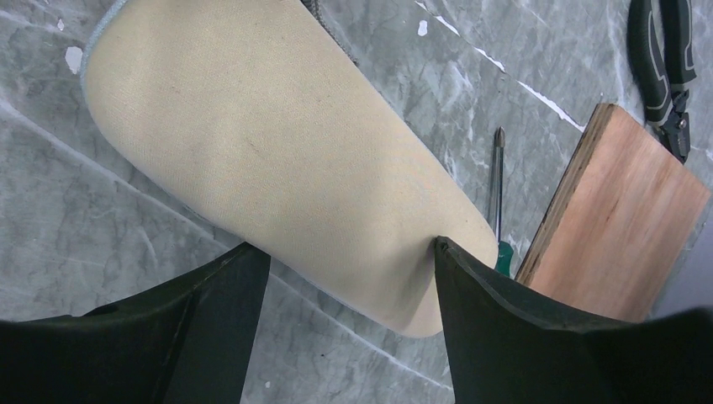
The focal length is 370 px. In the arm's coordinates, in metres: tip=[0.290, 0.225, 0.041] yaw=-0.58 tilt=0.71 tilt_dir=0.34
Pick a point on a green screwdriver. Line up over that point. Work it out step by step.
Green screwdriver: at (499, 151)
Spot straight below the gripper: (349, 246)
Offset right in the image ≈ 0.116 m
Offset up in the image ≈ 0.021 m
Image right, in the arm's axes = (cos(yaw), sin(yaw)) = (cos(-0.58), sin(-0.58)) = (0.836, -0.548)
Image up, in the arm's axes = (-sin(yaw), cos(yaw)) = (0.548, 0.836)
Move = offset right × image right + offset up × image up = 0.116 × (0.836, -0.548) + 0.021 × (0.548, 0.836) = (0.108, -0.046) m
Goal = tip + move = (0.290, 0.225) + (0.108, -0.046) = (0.398, 0.179) m
Distance to move = √(0.108² + (-0.046)²) = 0.117 m
Lined up before moving (within 0.02 m)? 0.117 ≥ 0.02, so no
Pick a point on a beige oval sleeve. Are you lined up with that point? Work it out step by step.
Beige oval sleeve: at (234, 103)
Spot straight below the gripper: (349, 246)
Offset right in the image ≈ -0.041 m
Offset up in the image ≈ 0.058 m
Image right, in the arm's axes = (cos(yaw), sin(yaw)) = (cos(-0.58), sin(-0.58)) = (0.836, -0.548)
Image up, in the arm's axes = (-sin(yaw), cos(yaw)) = (0.548, 0.836)
Move = offset right × image right + offset up × image up = -0.041 × (0.836, -0.548) + 0.058 × (0.548, 0.836) = (-0.002, 0.071) m
Goal = tip + move = (0.290, 0.225) + (-0.002, 0.071) = (0.288, 0.296) m
Distance to move = √((-0.002)² + 0.071²) = 0.071 m
Lined up (within 0.02 m)? 0.071 ≥ 0.02, so no
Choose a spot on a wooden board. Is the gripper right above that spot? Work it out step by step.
Wooden board: at (630, 199)
Spot straight below the gripper: (349, 246)
Offset right in the image ≈ 0.264 m
Offset up in the image ≈ -0.030 m, ignoring height (the point only appears above the landing spot because of the viewpoint)
Image right, in the arm's axes = (cos(yaw), sin(yaw)) = (cos(-0.58), sin(-0.58)) = (0.836, -0.548)
Image up, in the arm's axes = (-sin(yaw), cos(yaw)) = (0.548, 0.836)
Move = offset right × image right + offset up × image up = 0.264 × (0.836, -0.548) + (-0.030) × (0.548, 0.836) = (0.204, -0.170) m
Goal = tip + move = (0.290, 0.225) + (0.204, -0.170) = (0.494, 0.055) m
Distance to move = √(0.204² + (-0.170)²) = 0.266 m
Lined up (within 0.02 m)? 0.266 ≥ 0.02, so no
